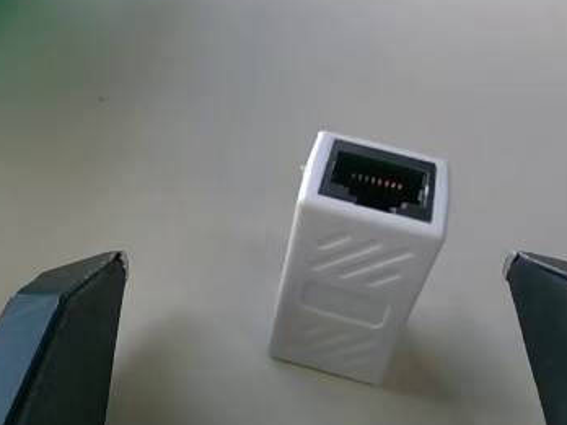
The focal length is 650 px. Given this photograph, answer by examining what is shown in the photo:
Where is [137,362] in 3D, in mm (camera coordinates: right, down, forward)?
(-25, 26, 109)

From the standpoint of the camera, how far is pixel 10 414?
60 millimetres

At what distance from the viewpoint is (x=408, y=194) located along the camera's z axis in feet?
0.342

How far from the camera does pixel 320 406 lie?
109mm

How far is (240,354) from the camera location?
11.4 centimetres

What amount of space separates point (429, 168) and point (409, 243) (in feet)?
0.047

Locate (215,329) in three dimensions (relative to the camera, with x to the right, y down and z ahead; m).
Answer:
(-0.012, 0.022, 0.116)

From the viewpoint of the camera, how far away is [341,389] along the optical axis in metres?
0.112

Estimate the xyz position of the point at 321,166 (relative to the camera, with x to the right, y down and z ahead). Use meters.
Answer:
(0.006, -0.007, 0.100)

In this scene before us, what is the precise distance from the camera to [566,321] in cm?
8.6

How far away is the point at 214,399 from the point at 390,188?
4.6cm

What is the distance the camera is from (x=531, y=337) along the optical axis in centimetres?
9.4

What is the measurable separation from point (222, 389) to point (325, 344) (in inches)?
0.76

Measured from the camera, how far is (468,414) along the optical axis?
0.360ft

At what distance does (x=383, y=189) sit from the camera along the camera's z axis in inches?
4.09

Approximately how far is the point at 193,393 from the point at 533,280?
57 mm
